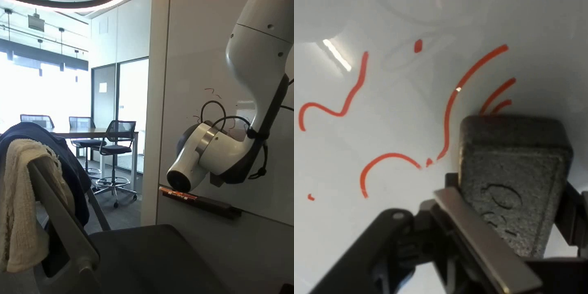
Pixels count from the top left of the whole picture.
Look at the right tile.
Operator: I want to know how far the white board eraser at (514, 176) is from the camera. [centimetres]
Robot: about 13.6 centimetres
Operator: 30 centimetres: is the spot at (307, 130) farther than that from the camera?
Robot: no
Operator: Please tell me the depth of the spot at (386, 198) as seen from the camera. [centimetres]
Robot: about 20.0 centimetres
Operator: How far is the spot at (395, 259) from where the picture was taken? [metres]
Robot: about 0.105 metres
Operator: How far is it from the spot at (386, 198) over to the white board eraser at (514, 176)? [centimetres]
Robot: about 9.7 centimetres
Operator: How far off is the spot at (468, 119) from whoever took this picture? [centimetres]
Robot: about 14.6 centimetres
